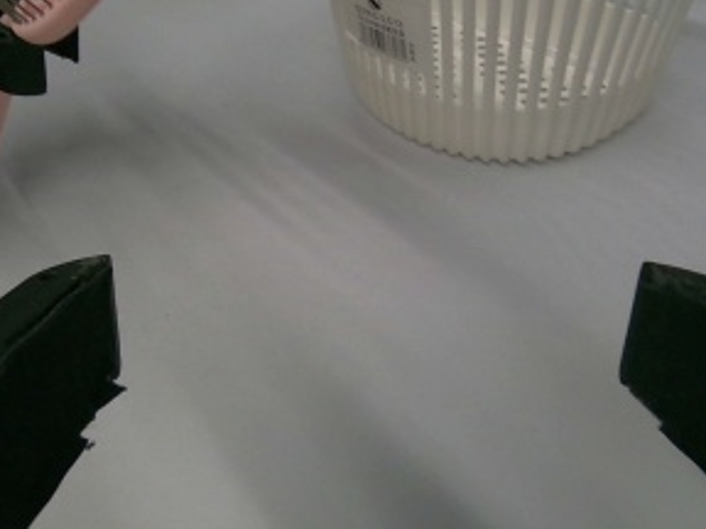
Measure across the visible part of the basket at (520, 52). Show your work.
Real span ≈ 13.1 cm
Opposite edges: (341, 51), (670, 51)
Apparent span = 670 − 341 = 329 px
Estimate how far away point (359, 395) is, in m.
0.175
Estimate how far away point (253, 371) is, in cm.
18.8
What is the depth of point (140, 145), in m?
0.288
